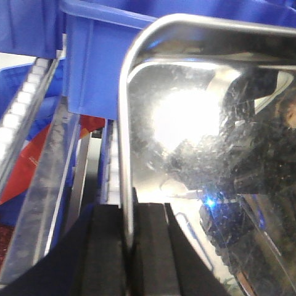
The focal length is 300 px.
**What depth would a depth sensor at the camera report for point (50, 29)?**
It's 25.0 inches away.

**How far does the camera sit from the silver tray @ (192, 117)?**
Roughly 7.9 inches.

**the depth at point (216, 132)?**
It's about 8.2 inches away.

